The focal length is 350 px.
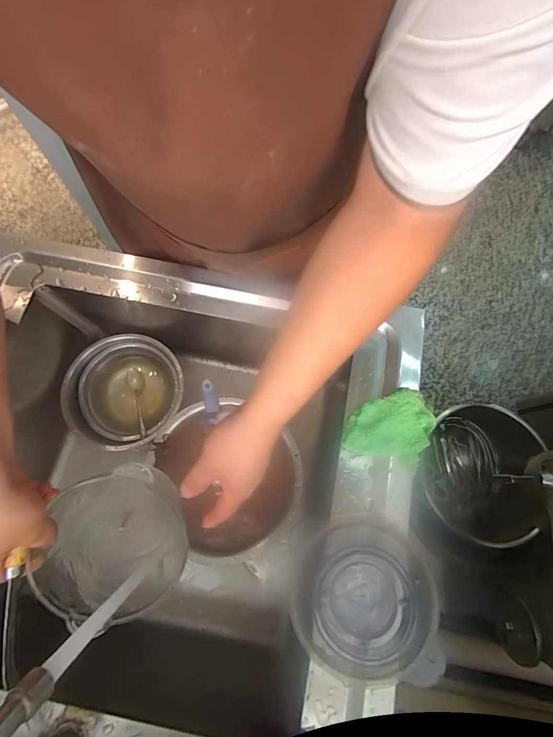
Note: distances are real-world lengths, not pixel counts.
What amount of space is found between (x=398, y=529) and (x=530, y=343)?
1.300 meters

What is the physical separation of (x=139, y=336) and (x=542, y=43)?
655 mm

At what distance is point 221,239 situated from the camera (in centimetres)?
37.6

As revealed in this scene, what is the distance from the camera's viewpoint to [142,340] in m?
0.682

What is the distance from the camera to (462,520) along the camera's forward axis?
1170 mm

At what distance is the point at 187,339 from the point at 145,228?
0.230 meters

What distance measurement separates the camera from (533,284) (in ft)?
4.752

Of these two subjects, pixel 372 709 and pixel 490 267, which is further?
pixel 490 267

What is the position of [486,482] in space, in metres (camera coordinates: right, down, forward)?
(0.631, 0.343, 1.042)

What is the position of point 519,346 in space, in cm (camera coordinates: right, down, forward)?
(97.5, -8.9, 139.2)

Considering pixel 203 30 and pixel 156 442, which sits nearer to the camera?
pixel 203 30

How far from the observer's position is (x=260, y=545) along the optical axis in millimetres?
571

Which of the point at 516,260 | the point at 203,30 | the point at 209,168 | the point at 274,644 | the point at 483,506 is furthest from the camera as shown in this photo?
the point at 516,260

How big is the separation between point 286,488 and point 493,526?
33.86 inches

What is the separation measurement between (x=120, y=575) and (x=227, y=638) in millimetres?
270

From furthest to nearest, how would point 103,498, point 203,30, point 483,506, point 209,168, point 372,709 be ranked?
point 483,506, point 103,498, point 372,709, point 209,168, point 203,30

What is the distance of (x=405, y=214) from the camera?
0.828 feet

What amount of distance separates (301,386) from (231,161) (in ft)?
0.643

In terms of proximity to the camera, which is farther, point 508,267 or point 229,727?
point 508,267

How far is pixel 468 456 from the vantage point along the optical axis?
1.173m

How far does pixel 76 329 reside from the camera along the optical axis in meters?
0.674

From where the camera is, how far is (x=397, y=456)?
475 mm

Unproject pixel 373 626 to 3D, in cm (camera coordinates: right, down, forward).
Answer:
(11.6, 30.7, 41.4)
